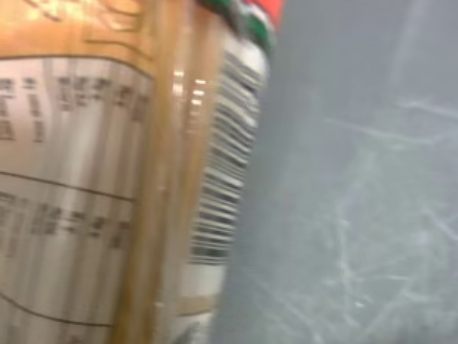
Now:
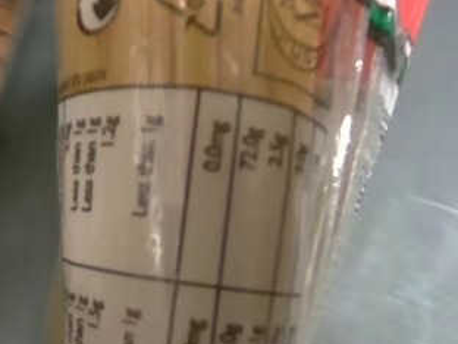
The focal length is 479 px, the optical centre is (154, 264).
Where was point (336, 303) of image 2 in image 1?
[258, 229]
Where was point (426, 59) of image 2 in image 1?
out of view
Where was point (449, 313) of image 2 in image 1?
[366, 232]
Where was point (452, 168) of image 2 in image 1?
[362, 88]
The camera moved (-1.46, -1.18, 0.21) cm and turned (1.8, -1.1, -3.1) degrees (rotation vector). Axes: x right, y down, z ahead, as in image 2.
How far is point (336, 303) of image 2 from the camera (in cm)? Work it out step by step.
In image 1: (258, 229)
Lens distortion: small
Without the rotation = (258, 229) rotated by (-1.8, 1.1, 3.1) degrees = (269, 250)
Parallax in x = 269 - 336 = -67 px
Pixels from centre = 269 - 154 = 115 px
Depth = (focal length × move right - pixels from centre × move ahead) / parallax = (479 × (-1.46) - 115 × 0.21) / (-67) = (-699.34 - 24.15) / (-67) = -723.49 / (-67) = 10.8 cm
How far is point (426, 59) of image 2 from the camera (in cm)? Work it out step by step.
In image 1: out of view, so can't triangulate
Estimated depth ≈ 9.9 cm
